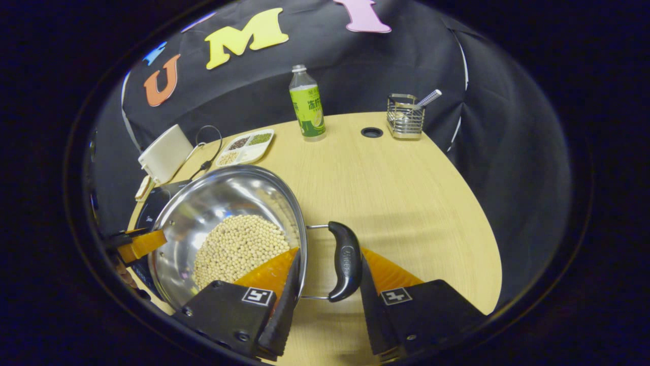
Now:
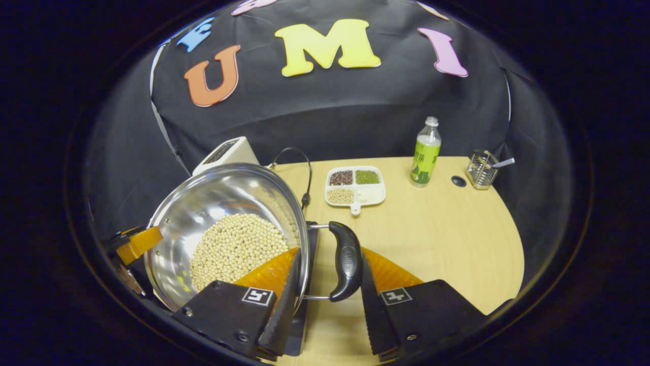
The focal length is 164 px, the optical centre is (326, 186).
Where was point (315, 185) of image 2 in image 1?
[220, 154]
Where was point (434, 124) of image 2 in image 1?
[299, 69]
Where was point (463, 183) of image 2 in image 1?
[379, 134]
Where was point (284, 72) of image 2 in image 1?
[208, 66]
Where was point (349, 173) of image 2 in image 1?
[248, 138]
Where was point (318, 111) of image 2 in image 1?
[235, 91]
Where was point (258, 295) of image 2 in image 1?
on the gripper
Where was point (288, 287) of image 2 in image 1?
on the gripper
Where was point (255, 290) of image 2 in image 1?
on the gripper
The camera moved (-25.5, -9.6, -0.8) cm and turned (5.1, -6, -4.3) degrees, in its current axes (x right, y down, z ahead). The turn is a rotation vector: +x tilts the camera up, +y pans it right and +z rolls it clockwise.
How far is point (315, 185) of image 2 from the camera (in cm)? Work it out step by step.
In image 1: (220, 154)
Lens distortion: too large to triangulate
Depth ≈ 49.6 cm
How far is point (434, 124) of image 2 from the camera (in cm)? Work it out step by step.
In image 1: (299, 69)
Lens distortion: too large to triangulate
Depth ≈ 29.4 cm
